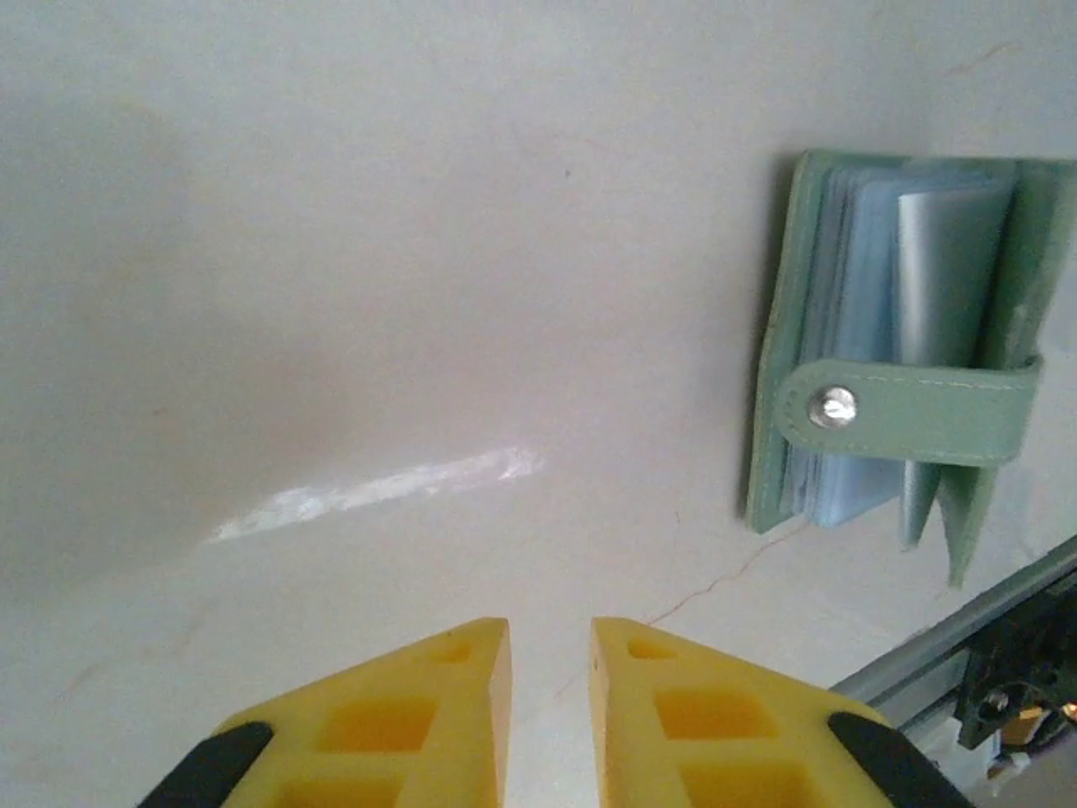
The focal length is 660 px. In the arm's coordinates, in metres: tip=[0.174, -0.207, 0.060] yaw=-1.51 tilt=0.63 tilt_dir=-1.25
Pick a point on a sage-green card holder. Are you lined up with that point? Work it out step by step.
Sage-green card holder: pixel (808, 337)
Going straight down, the gripper lands at: (408, 523)
Offset right in the image ≈ 0.104 m
Offset up in the image ≈ 0.027 m
Image right, in the arm's axes = (cos(yaw), sin(yaw)) = (cos(-1.51), sin(-1.51)) = (0.061, -0.998)
Image up, in the arm's axes = (-sin(yaw), cos(yaw)) = (0.998, 0.061)
Move = offset right × image right + offset up × image up = 0.104 × (0.061, -0.998) + 0.027 × (0.998, 0.061) = (0.033, -0.102) m
Target = tip + move = (0.174, -0.207) + (0.033, -0.102) = (0.207, -0.309) m
Distance to move = √(0.033² + (-0.102)²) = 0.107 m
Lined up (within 0.02 m)? 0.107 ≥ 0.02, so no
